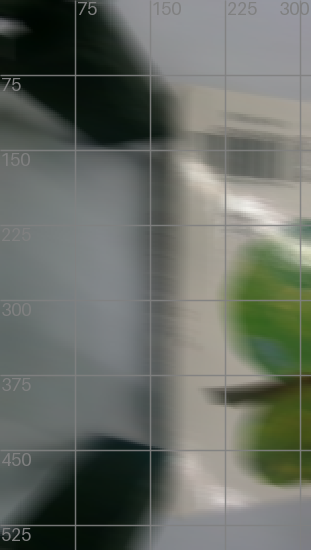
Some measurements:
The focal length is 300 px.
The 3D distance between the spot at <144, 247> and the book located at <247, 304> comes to 0.038 meters.
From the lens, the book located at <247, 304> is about 0.084 meters away.
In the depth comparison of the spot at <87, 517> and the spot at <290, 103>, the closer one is the spot at <87, 517>.
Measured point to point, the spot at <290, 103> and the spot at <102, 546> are 0.119 meters apart.
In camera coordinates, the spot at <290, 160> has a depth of 0.094 meters.
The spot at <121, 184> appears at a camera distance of 0.097 meters.
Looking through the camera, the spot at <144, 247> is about 0.100 meters away.
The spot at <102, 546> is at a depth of 0.057 meters.
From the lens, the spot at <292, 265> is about 0.087 meters away.
